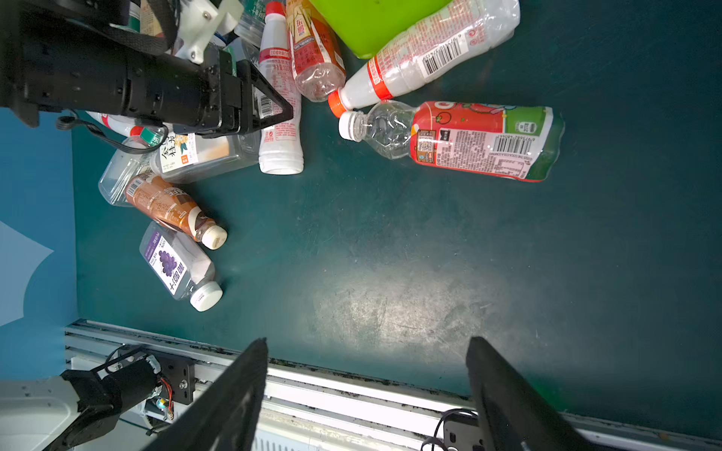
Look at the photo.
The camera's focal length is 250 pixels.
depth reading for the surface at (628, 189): 0.232 meters.
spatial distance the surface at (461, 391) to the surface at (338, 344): 0.155 meters.
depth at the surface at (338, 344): 0.339 meters.
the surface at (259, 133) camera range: 0.370 meters.
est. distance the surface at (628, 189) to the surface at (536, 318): 0.141 meters.
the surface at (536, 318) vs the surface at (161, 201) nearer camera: The surface at (536, 318).
